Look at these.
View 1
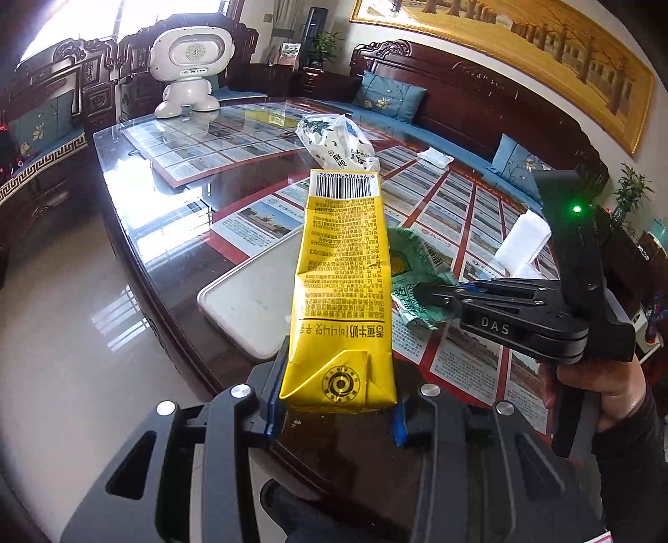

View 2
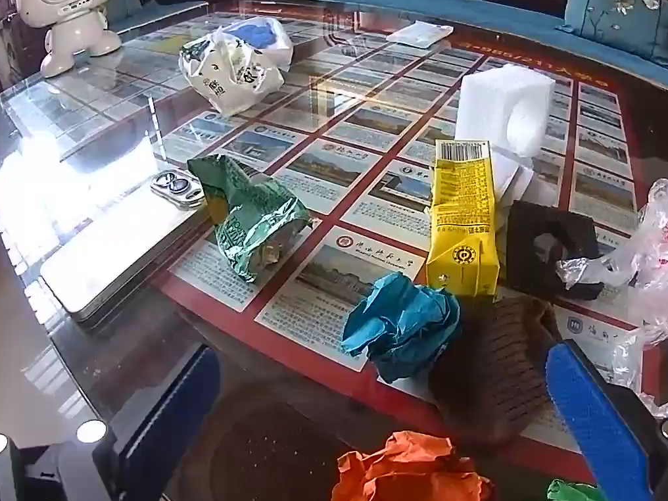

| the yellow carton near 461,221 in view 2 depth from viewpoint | 22 centimeters |
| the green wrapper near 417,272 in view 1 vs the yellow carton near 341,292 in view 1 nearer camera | the yellow carton |
